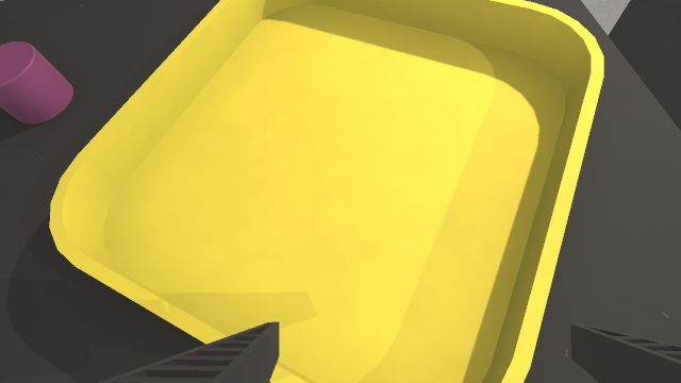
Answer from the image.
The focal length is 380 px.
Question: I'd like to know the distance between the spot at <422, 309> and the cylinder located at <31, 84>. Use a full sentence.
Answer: The distance of the spot at <422, 309> from the cylinder located at <31, 84> is about 14.0 in.

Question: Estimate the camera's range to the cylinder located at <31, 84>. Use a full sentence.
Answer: The image puts the cylinder located at <31, 84> at a depth of 12.4 in.

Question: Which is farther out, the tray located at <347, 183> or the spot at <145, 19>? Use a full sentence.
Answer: Of the tray located at <347, 183> and the spot at <145, 19>, the more remote from the camera is the spot at <145, 19>.

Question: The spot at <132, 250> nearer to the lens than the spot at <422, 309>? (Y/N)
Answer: N

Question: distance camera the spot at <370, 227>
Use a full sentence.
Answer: The distance between the lens and the spot at <370, 227> is 10.3 in.

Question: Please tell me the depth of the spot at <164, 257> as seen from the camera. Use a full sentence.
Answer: Along the camera's viewing axis, the spot at <164, 257> is 10.4 in out.

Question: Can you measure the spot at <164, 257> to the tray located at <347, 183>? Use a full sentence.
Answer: As the crow flies, the spot at <164, 257> to the tray located at <347, 183> is 5.5 in.

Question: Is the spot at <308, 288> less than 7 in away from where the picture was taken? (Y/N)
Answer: N

